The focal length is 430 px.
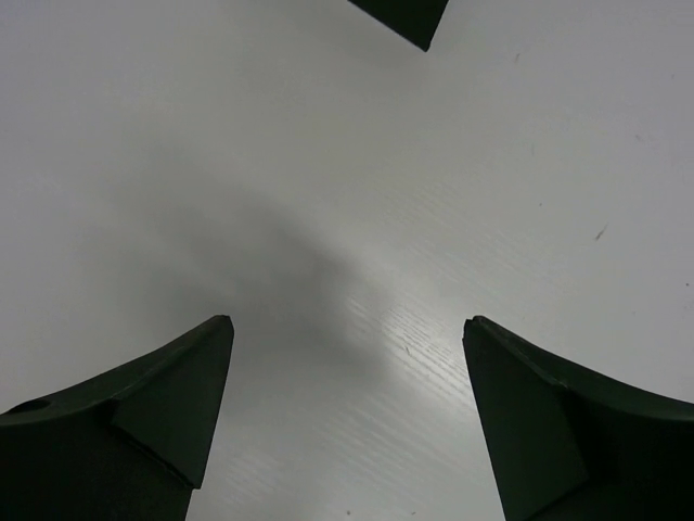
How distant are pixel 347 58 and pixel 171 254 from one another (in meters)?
0.172

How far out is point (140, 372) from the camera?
95 mm

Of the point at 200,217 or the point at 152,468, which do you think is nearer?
the point at 152,468

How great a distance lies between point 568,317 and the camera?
0.925 feet

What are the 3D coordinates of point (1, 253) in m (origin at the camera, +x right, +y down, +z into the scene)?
(-0.219, -0.008, 0.261)

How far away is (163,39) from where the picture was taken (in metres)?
0.276

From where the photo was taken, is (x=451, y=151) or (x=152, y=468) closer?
(x=152, y=468)

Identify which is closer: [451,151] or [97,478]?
[97,478]

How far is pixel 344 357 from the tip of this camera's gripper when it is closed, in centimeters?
12.7

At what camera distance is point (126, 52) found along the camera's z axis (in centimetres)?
27.4

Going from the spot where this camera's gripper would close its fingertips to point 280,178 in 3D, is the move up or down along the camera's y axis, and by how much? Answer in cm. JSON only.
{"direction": "up", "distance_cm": 7.8}

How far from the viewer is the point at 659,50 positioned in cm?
29.9

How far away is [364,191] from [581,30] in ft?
0.631

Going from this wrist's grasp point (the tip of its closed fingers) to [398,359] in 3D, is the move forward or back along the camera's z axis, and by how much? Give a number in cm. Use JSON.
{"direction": "forward", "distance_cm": 12.4}

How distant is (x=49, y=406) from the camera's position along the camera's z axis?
0.076m

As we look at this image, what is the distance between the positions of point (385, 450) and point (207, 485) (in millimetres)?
112

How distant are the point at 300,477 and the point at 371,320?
107 millimetres

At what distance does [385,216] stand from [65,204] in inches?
7.96

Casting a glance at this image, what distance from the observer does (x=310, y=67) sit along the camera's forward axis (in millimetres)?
281

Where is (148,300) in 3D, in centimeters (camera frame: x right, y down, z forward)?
(-12.9, 2.1, 26.5)

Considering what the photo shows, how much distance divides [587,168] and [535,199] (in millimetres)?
44

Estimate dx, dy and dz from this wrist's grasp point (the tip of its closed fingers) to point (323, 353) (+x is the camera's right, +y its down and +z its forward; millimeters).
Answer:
(-17, 34, 121)

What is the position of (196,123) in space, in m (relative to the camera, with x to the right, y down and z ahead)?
(-0.102, -0.092, 0.274)

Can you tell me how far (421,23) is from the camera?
268 mm

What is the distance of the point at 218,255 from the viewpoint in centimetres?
26.9
